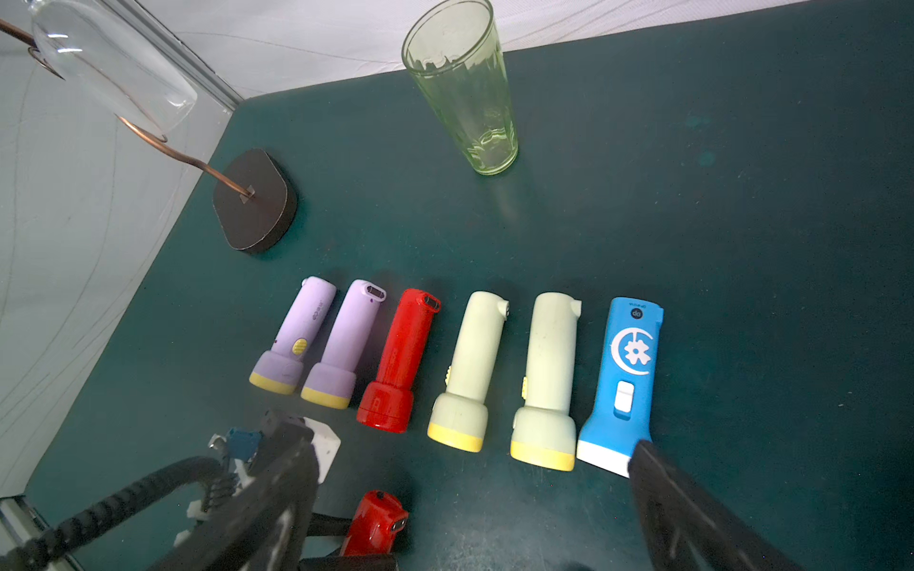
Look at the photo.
### side-to-side offset of the red flashlight located at (385, 407) from fingertips
I need it in mm. Use signs: + is right.
-73

### What lateral correction lines the TCP up with the purple flashlight located at (331, 377), in mm? Count right as positive.
-132

### How far is the red flashlight located at (385, 407) beyond where the jaws currently end, along the gripper axis, in mm?
144

### how far ahead along the gripper direction is the purple flashlight located at (331, 377)
I need it in mm.
173

